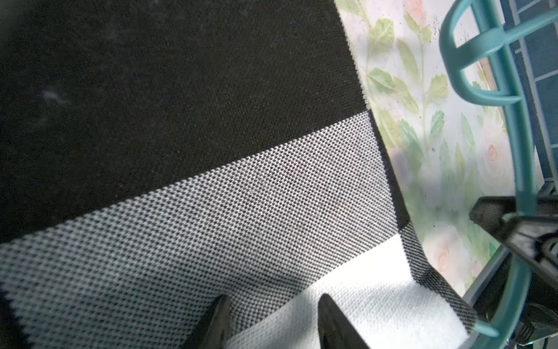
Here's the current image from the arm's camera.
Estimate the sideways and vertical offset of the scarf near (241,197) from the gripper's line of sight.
0.014 meters to the left; 0.046 meters up
